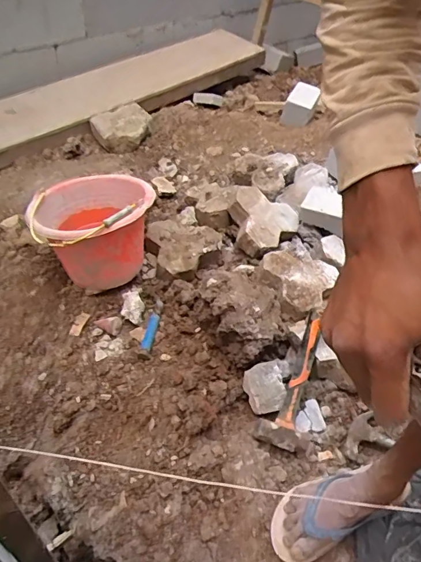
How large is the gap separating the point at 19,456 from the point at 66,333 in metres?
0.28

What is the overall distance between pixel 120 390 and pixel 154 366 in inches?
3.36

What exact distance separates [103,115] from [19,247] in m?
0.66

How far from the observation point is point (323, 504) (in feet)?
2.50

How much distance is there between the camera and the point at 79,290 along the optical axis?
1.11 m

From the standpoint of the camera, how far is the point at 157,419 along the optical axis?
35.35 inches

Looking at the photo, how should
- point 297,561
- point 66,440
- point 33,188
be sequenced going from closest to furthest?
1. point 297,561
2. point 66,440
3. point 33,188

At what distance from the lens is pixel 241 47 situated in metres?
2.06

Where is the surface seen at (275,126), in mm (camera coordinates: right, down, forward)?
(241, -568, 1650)

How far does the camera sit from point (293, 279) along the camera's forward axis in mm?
1062

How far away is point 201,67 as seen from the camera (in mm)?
1934

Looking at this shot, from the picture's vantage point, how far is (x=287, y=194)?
4.296 ft

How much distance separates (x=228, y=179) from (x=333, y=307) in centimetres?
113.0

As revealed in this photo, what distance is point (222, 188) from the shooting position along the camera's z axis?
4.422ft

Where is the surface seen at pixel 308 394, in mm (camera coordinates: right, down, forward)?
(202, 232, 917)

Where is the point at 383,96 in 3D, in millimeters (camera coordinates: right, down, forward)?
(122, -130, 315)

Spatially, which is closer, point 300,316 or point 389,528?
point 389,528

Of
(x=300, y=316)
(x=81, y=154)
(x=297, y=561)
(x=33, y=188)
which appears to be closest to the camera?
(x=297, y=561)

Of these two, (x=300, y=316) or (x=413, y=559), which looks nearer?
(x=413, y=559)

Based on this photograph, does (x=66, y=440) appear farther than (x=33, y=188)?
No

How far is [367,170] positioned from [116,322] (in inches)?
31.99

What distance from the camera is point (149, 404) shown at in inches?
35.98

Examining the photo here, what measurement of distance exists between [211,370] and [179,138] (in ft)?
3.30
